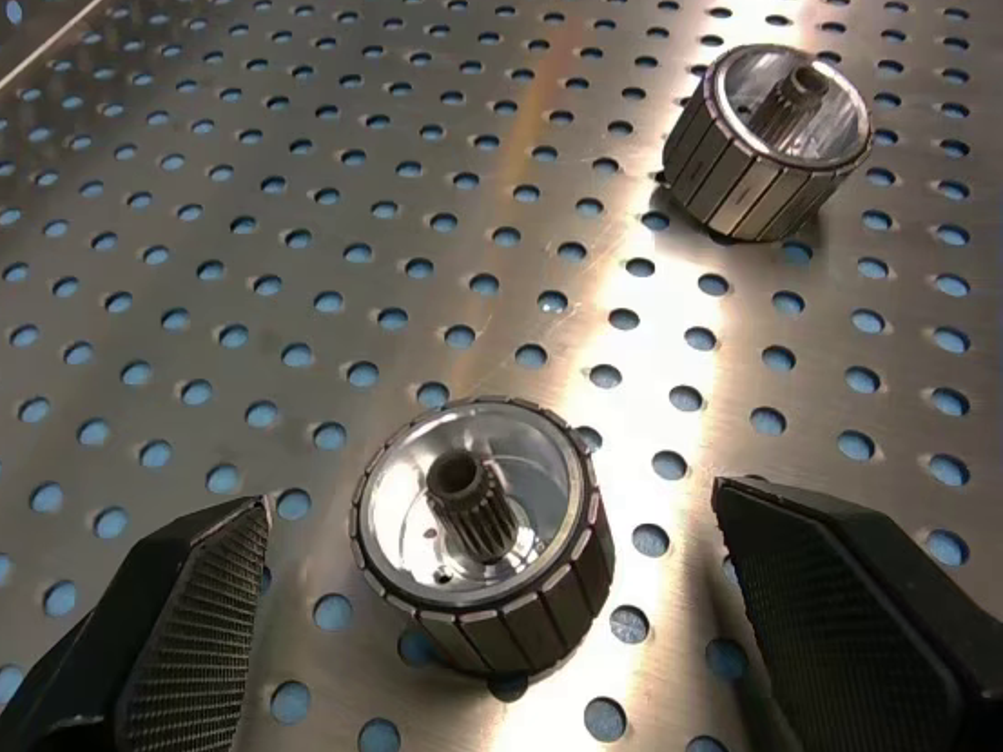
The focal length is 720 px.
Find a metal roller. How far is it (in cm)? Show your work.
Location: (771, 131)
Edge pixels: (701, 83), (824, 198)
Apparent span = sqrt((824 - 701)**2 + (198 - 83)**2) = 168 px
Actual span ~ 3.5 cm
Depth = focal length * actual span / apparent span = 720 * 3.5 / 168 = 15.0 cm
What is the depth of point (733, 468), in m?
0.12
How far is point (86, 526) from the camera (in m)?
0.13
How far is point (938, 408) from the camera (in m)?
0.13
